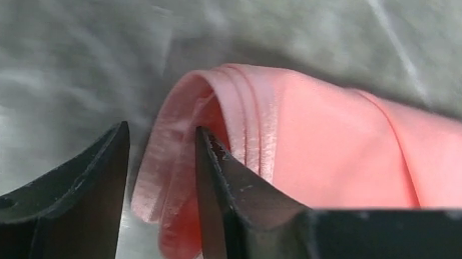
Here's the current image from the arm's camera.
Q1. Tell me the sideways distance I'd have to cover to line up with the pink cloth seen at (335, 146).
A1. right: 7.3 cm

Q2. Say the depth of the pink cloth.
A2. 16.7 cm

